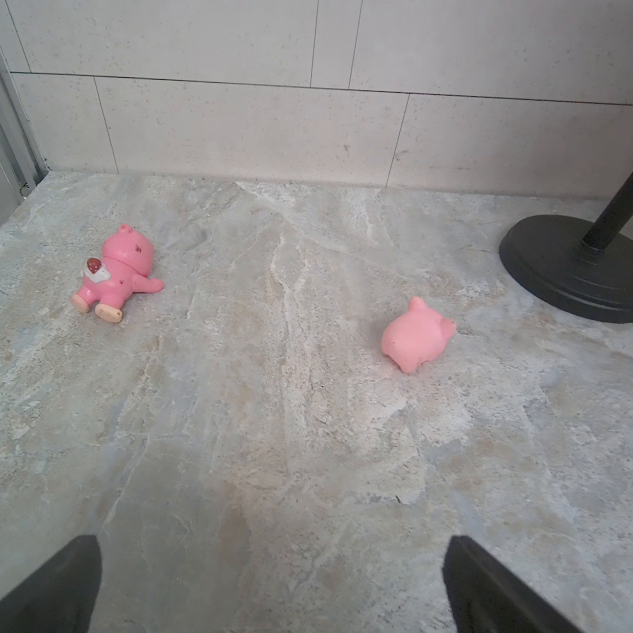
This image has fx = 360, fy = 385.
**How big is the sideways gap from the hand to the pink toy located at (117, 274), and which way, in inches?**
Around 4.1 in to the left.

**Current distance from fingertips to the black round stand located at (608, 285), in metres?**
My estimate: 0.309 m.

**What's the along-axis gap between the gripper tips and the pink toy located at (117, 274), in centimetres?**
The pink toy located at (117, 274) is 17.1 cm ahead.

